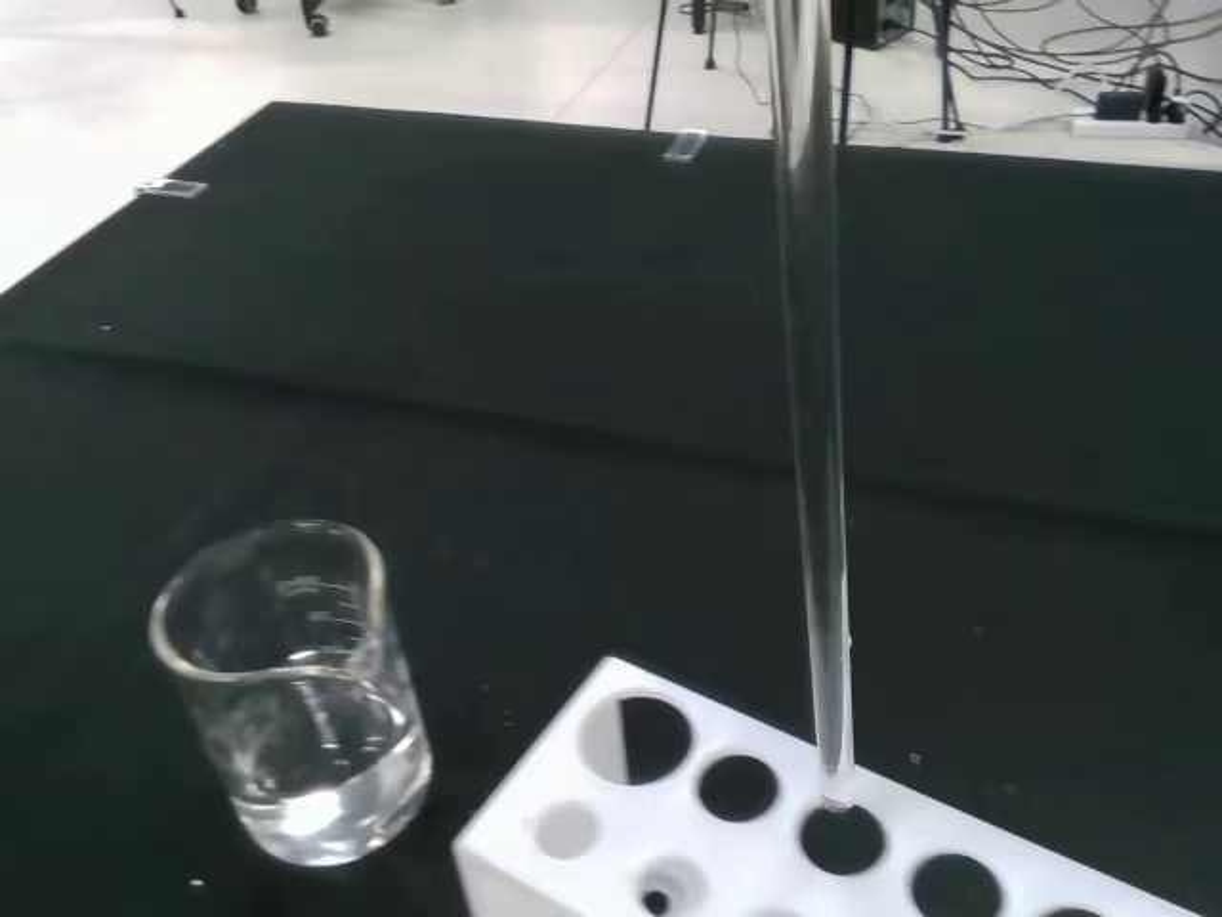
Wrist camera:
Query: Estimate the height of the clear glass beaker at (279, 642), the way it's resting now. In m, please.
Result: Its top is 0.099 m up.
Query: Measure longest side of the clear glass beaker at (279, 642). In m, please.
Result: Somewhere around 0.114 m.
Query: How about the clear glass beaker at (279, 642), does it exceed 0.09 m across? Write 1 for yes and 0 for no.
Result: 0
